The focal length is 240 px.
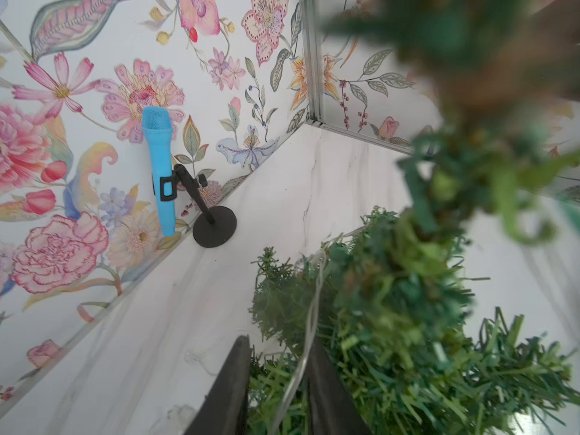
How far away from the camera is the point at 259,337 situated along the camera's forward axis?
0.443 m

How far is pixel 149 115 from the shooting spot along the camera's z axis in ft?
1.242

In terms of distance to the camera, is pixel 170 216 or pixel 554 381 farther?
pixel 170 216

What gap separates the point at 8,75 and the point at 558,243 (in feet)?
2.943

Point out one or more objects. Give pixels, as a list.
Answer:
- string light [313,308]

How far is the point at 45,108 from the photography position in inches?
13.27

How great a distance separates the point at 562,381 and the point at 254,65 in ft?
2.179

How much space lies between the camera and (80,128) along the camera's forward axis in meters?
0.377

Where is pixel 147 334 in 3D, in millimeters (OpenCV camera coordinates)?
(-282, 216, 472)

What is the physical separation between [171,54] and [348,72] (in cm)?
47.8

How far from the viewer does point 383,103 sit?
692mm

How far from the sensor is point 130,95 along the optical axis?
41.2 cm

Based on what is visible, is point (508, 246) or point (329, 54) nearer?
point (508, 246)

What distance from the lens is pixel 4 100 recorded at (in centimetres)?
30.4

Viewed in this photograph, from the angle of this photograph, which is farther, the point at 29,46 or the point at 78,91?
the point at 78,91

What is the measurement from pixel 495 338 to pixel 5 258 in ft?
2.019

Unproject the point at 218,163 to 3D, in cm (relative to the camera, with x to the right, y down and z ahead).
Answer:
(-18.8, -13.1, 62.2)

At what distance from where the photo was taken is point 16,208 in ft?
1.169
